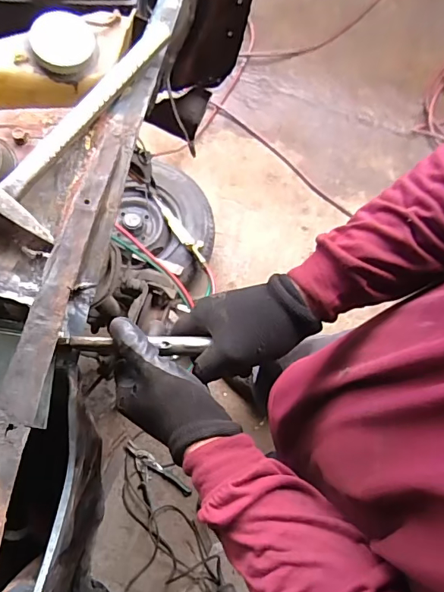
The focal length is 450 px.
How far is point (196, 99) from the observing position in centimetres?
111.7

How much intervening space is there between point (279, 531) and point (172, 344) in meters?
0.19

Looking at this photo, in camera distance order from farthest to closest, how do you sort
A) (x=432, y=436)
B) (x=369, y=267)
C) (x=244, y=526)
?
1. (x=369, y=267)
2. (x=244, y=526)
3. (x=432, y=436)

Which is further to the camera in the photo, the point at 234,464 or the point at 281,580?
the point at 234,464

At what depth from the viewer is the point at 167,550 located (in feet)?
3.91

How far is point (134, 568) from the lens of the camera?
1.16 meters

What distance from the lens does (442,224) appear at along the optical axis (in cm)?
39.6

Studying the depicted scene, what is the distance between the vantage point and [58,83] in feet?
1.78

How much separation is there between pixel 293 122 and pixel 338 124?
185 millimetres

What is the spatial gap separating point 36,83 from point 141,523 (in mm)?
1139

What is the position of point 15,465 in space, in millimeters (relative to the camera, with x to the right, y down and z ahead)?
(-175, 144, 341)

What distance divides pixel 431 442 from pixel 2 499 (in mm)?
321

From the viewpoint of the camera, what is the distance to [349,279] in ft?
1.33

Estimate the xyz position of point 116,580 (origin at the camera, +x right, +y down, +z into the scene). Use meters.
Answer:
(-0.302, 0.817, 1.144)

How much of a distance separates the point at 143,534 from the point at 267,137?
62.22 inches

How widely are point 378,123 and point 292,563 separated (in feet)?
6.84

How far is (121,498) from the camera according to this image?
1249 mm

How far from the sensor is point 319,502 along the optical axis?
382mm

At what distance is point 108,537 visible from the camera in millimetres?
1194

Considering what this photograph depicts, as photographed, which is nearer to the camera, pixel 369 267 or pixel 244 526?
pixel 244 526

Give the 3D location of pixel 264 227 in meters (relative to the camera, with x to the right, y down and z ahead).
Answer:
(0.139, -0.231, 1.811)

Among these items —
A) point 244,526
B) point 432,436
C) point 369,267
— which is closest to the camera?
point 432,436
